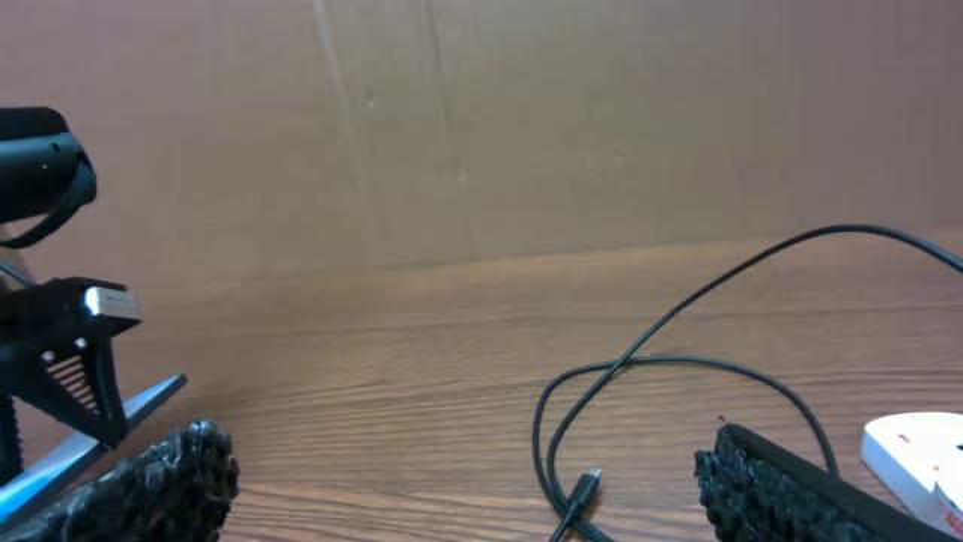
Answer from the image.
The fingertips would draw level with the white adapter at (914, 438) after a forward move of 13 centimeters.
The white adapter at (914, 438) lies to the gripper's right.
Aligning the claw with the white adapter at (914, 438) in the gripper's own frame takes 24 centimeters right and 12 centimeters down.
